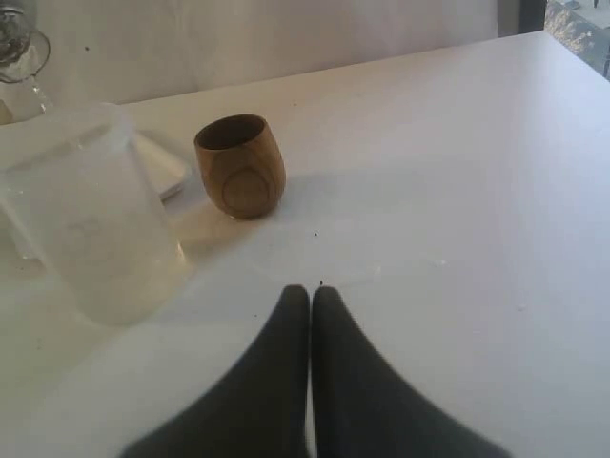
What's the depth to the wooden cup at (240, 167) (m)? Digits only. 0.424
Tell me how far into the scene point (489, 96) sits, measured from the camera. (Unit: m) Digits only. 0.579
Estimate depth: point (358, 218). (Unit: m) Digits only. 0.435
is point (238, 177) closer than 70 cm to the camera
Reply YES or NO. YES
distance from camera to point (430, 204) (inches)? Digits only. 16.9
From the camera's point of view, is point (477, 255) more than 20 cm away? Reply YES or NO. YES
